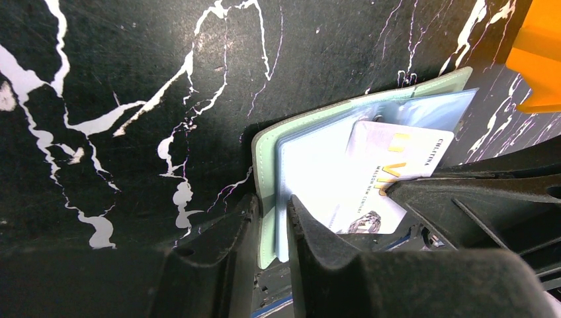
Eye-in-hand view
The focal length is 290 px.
Prompt: Please determine whether the surface at x=238, y=243 is closer to the camera than the surface at x=211, y=129. (yes/no)
Response: Yes

Prompt: Kindly provide the distance between the surface at x=135, y=222 and the surface at x=114, y=120.
Response: 0.048m

Prompt: Give me the direct distance from the surface at x=256, y=213 to the surface at x=211, y=129.
Response: 0.046m

Prompt: Figure out whether the surface at x=135, y=222 or the surface at x=114, y=120 is nearer the camera.
Response: The surface at x=114, y=120

Prompt: Give the depth of the surface at x=436, y=219 relative to the camera.
Response: 0.176m

Prompt: distance from camera to the surface at x=277, y=129?
Response: 0.127m

Prompt: Checking: how far is the surface at x=256, y=213 from my camera right now?
Response: 0.134m

Prompt: Give the 3D distance separating the surface at x=238, y=243 and the surface at x=277, y=129.
Response: 0.061m

